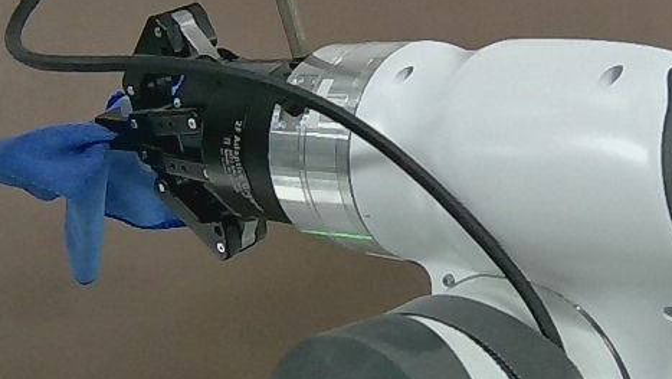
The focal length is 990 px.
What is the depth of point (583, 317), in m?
0.340
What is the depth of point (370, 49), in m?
0.389
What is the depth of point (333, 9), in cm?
87.6
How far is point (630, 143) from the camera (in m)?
0.298
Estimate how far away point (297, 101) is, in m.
0.383
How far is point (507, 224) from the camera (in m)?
0.326
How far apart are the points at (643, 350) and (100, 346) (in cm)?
62.4
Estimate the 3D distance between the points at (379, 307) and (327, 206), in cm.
47.5
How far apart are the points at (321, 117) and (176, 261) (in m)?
0.512
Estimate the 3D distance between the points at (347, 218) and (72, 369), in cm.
55.5
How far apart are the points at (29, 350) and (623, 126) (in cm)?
69.0
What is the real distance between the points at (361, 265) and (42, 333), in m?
0.279
